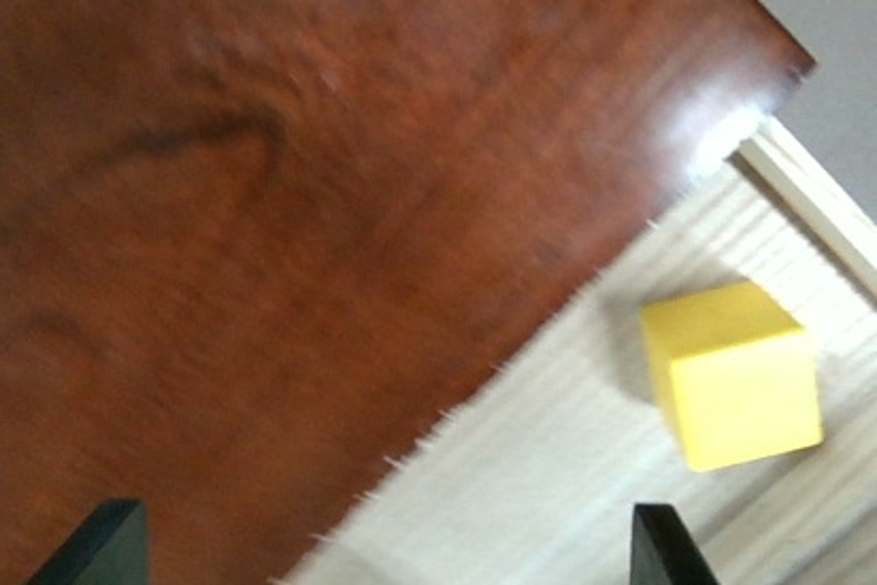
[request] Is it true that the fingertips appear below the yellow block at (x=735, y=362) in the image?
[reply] yes
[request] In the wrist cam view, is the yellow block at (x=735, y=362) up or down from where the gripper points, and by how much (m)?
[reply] up by 0.005 metres
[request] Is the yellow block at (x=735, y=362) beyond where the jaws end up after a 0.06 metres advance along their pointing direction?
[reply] yes
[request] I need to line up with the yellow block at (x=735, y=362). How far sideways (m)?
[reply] right by 0.115 metres
